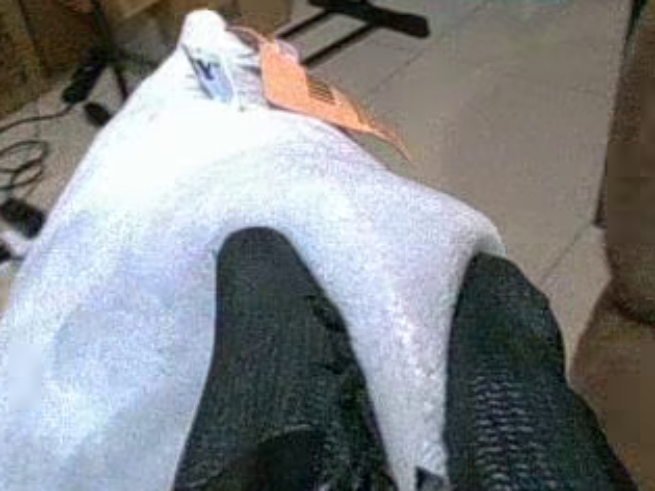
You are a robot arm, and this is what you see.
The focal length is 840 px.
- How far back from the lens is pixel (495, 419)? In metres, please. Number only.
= 0.061
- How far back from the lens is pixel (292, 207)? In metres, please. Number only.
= 0.088
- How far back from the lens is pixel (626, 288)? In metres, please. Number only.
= 0.622
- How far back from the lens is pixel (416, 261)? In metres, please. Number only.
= 0.075
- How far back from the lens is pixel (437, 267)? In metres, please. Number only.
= 0.074
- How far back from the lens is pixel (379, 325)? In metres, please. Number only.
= 0.071
